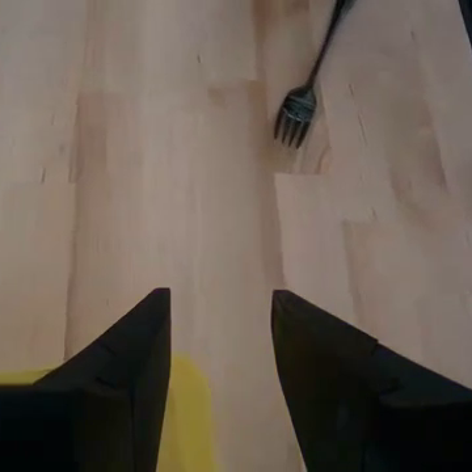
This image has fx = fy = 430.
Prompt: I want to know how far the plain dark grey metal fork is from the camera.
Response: Looks like 32.1 cm.

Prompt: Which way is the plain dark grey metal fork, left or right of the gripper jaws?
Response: The answer is right.

